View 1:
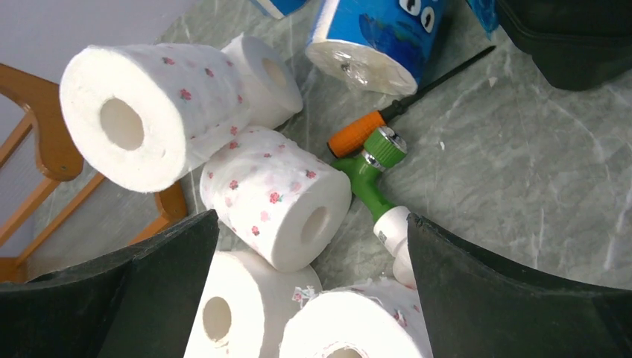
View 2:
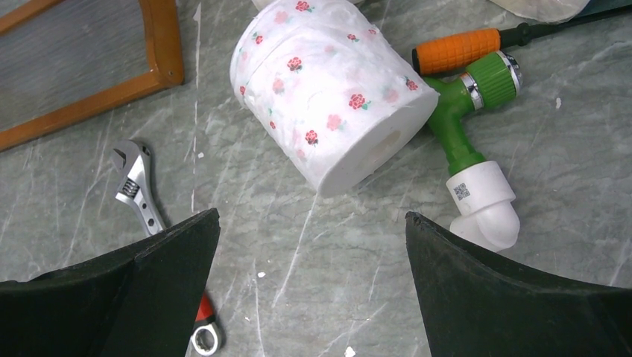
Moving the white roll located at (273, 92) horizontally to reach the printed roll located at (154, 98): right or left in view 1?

left

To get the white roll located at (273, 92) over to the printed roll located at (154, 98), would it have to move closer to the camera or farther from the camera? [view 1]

closer

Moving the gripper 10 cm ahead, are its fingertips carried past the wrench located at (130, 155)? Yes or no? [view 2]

no

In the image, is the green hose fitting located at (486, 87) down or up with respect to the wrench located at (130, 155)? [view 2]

up

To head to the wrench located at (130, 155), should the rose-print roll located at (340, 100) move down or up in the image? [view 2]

down

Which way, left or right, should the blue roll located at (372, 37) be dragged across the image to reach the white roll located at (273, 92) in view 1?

left

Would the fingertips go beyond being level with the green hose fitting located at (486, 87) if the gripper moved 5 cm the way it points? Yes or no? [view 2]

no

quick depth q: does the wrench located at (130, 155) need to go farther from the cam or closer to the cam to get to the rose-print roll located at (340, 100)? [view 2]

closer

